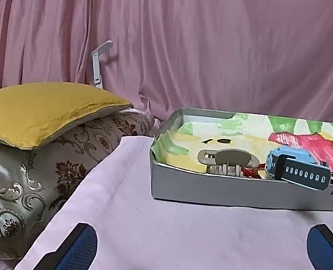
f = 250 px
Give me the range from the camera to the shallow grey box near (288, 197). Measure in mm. The distance between the lens and the shallow grey box near (288, 197) is 205 mm.
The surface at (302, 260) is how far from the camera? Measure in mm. The camera sees the surface at (302, 260) at a depth of 149 mm.
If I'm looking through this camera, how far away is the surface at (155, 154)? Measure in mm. The range from the camera to the surface at (155, 154) is 229 mm.
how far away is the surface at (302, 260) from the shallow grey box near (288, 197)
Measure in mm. The vector from the shallow grey box near (288, 197) to the surface at (302, 260) has a length of 67 mm.
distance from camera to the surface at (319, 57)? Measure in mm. The z-distance from the camera to the surface at (319, 57) is 1135 mm.
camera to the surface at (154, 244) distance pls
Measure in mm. The surface at (154, 244) lies at roughly 171 mm from the camera.
